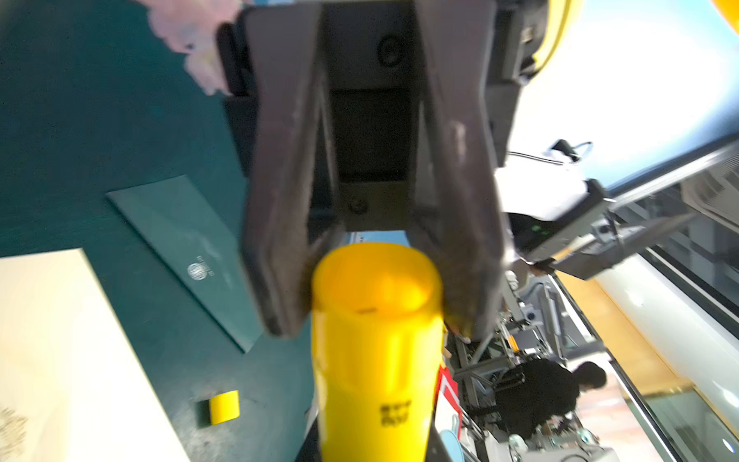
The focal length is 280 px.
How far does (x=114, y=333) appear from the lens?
0.234 metres

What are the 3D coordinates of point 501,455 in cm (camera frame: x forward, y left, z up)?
(78.7, -39.4, -62.9)

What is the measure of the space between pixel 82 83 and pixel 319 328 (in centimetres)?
43.0

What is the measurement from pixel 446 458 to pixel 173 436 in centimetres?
28.2

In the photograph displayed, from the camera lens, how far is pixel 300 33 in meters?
0.071

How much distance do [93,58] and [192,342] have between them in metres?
0.332

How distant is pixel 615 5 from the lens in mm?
525

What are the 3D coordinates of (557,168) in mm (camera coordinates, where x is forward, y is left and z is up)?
(290, -196, 60)

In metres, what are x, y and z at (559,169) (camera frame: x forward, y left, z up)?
(0.295, -0.202, 0.060)

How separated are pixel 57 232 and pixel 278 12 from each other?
0.973ft

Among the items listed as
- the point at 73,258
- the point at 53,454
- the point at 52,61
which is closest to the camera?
the point at 53,454

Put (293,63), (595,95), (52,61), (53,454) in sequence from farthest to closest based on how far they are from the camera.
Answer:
(595,95) → (52,61) → (53,454) → (293,63)

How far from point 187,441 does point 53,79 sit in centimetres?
36.1

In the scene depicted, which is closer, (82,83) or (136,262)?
(136,262)

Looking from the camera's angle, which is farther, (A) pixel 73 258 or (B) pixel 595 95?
(B) pixel 595 95

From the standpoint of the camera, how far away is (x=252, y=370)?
32.6 centimetres

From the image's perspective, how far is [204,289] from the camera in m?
0.320

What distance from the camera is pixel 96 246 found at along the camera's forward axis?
25.3cm

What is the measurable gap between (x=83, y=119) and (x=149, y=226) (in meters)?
0.121

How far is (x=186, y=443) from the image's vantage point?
0.240 m

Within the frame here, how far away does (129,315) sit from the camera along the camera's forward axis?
0.249 meters

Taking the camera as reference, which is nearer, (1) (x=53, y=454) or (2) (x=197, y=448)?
(1) (x=53, y=454)

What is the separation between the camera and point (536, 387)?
1.875m
